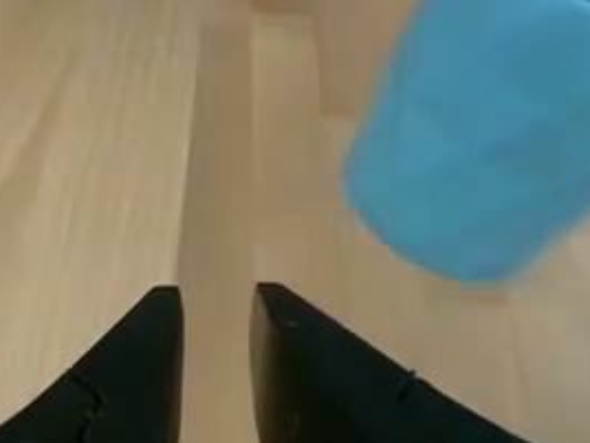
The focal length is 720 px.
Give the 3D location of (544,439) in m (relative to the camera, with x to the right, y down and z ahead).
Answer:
(0.119, 0.106, 0.385)

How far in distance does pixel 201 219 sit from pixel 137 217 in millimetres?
185

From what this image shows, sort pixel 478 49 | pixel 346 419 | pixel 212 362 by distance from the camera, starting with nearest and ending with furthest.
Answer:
pixel 346 419 < pixel 478 49 < pixel 212 362

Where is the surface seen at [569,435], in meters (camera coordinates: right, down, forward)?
(0.131, 0.105, 0.390)

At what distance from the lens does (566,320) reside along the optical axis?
43.0cm

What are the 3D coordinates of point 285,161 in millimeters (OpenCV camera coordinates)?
(-8, -37, 451)

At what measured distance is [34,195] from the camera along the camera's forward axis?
221mm

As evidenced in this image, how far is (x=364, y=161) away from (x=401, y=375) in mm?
186

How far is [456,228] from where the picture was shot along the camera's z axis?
24.0cm

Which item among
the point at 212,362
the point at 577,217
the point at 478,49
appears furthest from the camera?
the point at 212,362

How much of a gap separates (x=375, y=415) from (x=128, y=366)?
2.5cm

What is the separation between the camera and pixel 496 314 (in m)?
0.42

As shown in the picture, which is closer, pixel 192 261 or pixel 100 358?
pixel 100 358

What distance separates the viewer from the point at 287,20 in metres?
0.53

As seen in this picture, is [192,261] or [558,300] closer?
[192,261]

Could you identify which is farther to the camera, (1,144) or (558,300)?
(558,300)

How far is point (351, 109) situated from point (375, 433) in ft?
1.43

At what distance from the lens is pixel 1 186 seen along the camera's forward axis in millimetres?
220

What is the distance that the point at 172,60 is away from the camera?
271 millimetres

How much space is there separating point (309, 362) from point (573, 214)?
0.17m

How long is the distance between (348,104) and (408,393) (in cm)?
42.9

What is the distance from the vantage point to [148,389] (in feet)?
0.23

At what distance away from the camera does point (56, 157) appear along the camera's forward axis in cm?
23.1
